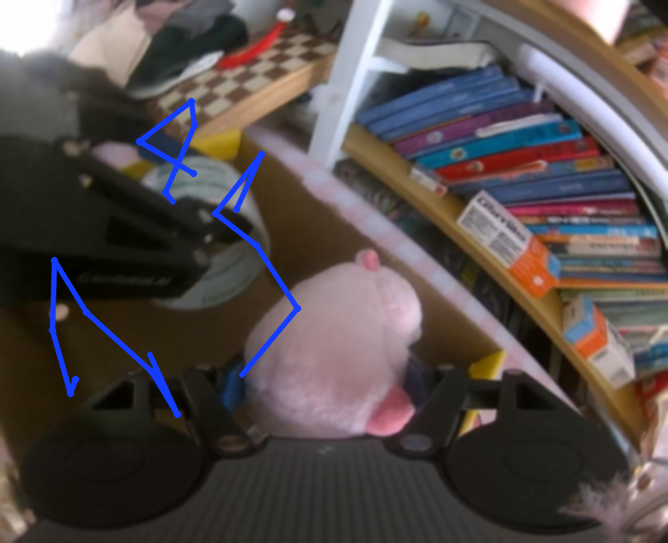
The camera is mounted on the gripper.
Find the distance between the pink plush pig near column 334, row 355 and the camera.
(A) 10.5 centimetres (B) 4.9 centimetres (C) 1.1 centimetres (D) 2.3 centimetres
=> A
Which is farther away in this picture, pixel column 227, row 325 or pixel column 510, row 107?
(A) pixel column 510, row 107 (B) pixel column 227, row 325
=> A
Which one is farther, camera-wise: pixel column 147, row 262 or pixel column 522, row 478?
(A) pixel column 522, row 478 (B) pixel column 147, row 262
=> B
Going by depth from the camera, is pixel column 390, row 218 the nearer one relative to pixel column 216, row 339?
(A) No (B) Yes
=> A
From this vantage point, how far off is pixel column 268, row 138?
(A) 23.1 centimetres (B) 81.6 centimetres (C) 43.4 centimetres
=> C
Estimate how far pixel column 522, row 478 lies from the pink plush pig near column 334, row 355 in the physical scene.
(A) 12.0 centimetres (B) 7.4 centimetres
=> B
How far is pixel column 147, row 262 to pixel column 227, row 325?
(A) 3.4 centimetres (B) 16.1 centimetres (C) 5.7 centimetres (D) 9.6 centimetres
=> B
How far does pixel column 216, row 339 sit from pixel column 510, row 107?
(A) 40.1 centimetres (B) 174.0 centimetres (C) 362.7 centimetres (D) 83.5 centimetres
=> A
